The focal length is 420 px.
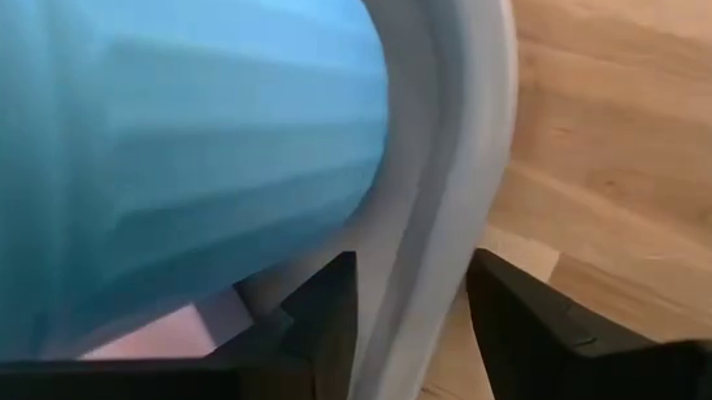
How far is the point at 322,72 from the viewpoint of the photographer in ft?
0.29

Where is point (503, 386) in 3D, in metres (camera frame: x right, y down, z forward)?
(0.029, 0.036, 0.081)

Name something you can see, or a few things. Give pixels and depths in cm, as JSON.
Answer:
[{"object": "cup", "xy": [143, 129], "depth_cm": 6.1}]

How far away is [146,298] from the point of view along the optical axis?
0.07 m

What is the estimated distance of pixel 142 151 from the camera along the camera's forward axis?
0.200 ft

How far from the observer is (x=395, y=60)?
0.352ft

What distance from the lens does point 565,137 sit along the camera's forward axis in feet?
0.32

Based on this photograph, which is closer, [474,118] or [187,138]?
[187,138]

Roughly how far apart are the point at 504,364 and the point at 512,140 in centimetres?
5.3

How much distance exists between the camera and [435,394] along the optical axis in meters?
0.13

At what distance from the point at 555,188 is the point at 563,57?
1.21 inches

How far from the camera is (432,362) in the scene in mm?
126

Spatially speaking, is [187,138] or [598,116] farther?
[598,116]

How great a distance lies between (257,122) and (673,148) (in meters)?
0.09

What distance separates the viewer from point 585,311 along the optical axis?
69 millimetres

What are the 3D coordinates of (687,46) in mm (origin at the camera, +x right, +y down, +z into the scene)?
(68, -31, 83)

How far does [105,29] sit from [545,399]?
0.08 meters

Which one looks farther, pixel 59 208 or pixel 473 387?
pixel 473 387
